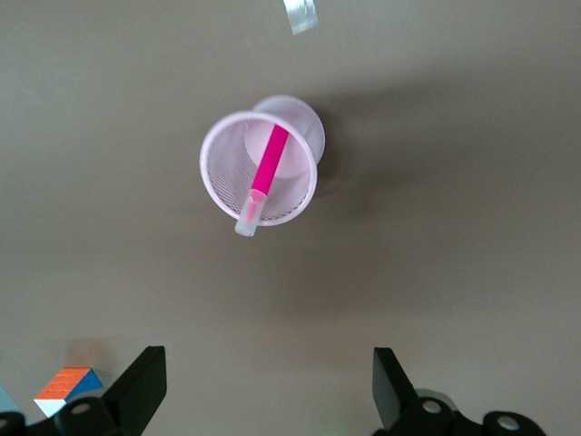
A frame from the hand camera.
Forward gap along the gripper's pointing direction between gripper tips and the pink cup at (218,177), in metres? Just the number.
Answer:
0.131
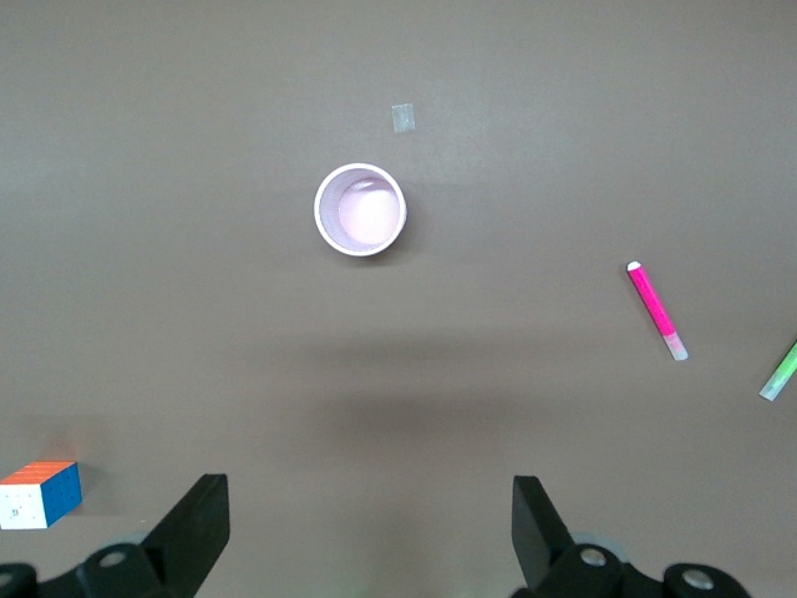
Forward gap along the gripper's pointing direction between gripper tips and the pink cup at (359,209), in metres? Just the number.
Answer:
0.415
